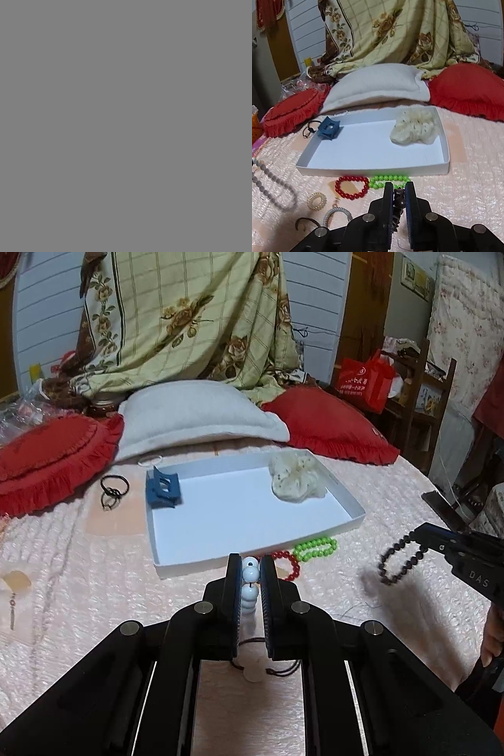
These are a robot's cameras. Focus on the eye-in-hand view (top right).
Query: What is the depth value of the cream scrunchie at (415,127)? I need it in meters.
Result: 0.348 m
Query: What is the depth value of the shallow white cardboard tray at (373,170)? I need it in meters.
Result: 0.281 m
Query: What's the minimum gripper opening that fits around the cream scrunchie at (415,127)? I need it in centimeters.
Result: 11.9 cm
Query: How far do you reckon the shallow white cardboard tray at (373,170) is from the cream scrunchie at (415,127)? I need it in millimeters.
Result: 139 mm
